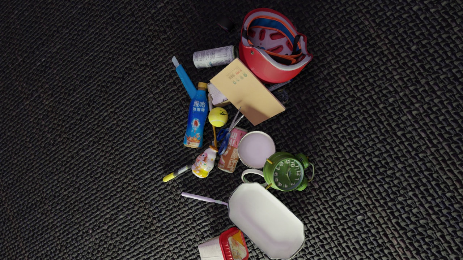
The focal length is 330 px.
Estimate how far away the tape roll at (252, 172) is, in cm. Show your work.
Opposite edges: (241, 178), (267, 184)
Actual size across the line of sight ≈ 8.5 cm
Size in pixels = √((267 - 241)² + (184 - 178)²) = 27 px
Depth = focal length × actual size / size in pixels = 330 × 8.5 / 27 = 103.9 cm
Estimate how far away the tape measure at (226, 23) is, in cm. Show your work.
Opposite edges: (219, 17), (232, 29)
Actual size across the line of sight ≈ 5.7 cm
Size in pixels = √((232 - 219)² + (29 - 17)²) = 18 px
Depth = focal length × actual size / size in pixels = 330 × 5.7 / 18 = 104.5 cm
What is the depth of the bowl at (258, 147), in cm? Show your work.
Opposite edges: (237, 149), (275, 149)
Actual size across the line of sight ≈ 11.9 cm
Size in pixels = 275 - 237 = 38 px
Depth = focal length × actual size / size in pixels = 330 × 11.9 / 38 = 103.3 cm
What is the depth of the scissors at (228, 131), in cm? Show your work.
Opposite edges: (240, 108), (218, 150)
Actual size across the line of sight ≈ 15.0 cm
Size in pixels = √((240 - 218)² + (150 - 108)²) = 47 px
Depth = focal length × actual size / size in pixels = 330 × 15.0 / 47 = 105.3 cm
